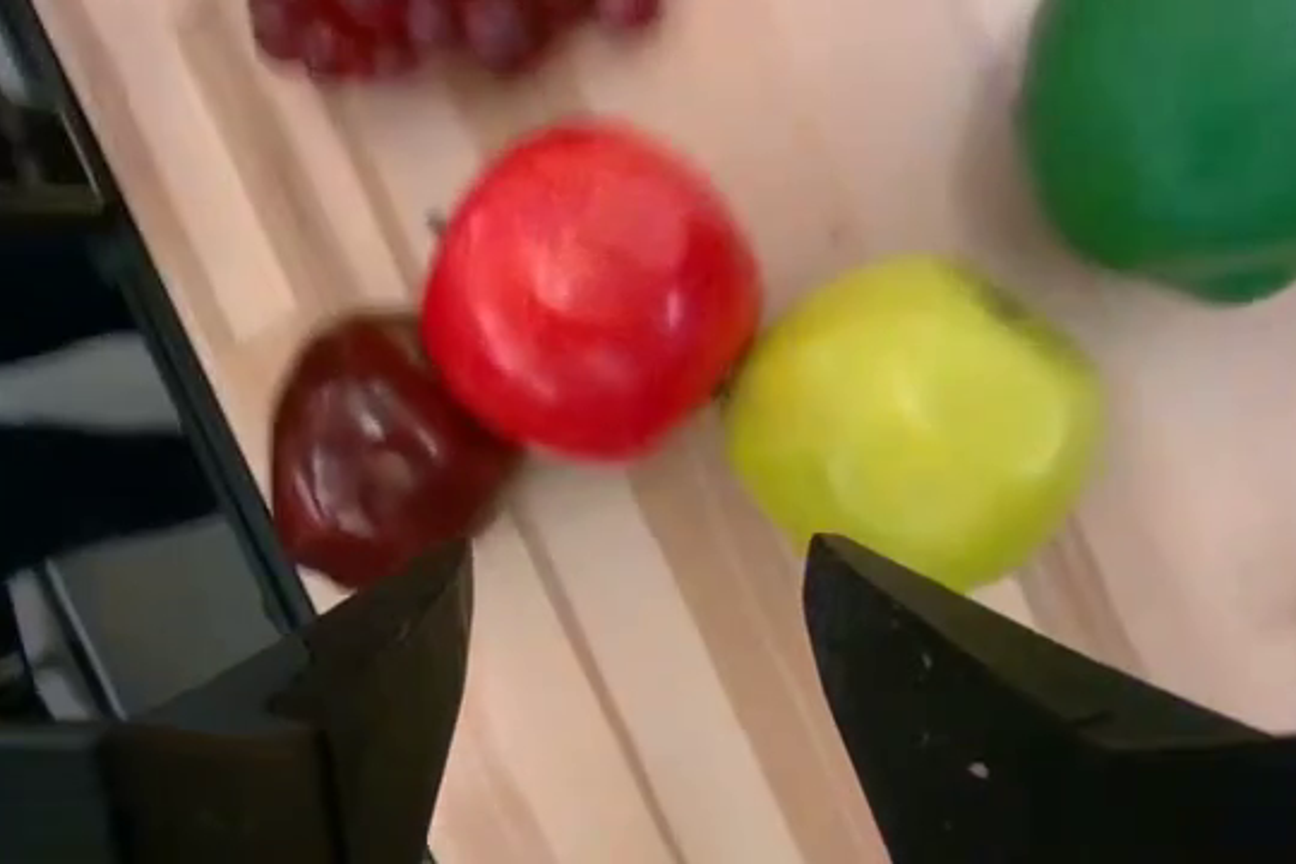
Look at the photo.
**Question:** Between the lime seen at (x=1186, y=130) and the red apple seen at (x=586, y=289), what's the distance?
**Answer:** 4.5 inches

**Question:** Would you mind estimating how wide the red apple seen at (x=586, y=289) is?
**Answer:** 2.9 inches

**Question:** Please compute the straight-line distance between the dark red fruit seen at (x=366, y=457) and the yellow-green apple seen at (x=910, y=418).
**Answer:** 5.2 inches

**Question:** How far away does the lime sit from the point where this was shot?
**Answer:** 5.4 inches

